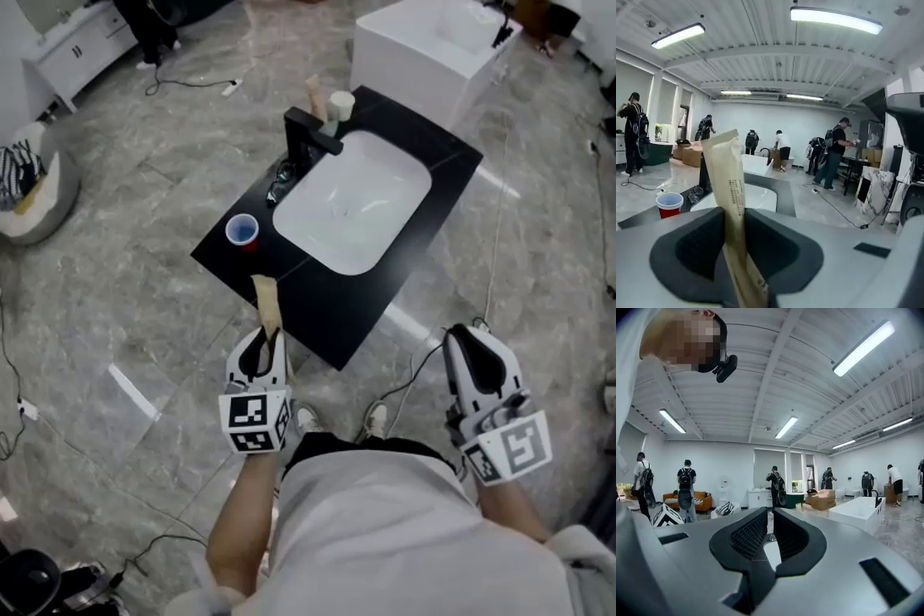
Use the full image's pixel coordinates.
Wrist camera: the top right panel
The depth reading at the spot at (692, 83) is 3.49 m.
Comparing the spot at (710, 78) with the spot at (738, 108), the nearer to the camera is the spot at (710, 78).
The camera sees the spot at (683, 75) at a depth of 2.96 m.
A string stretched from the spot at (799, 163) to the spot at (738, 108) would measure 3.36 m.
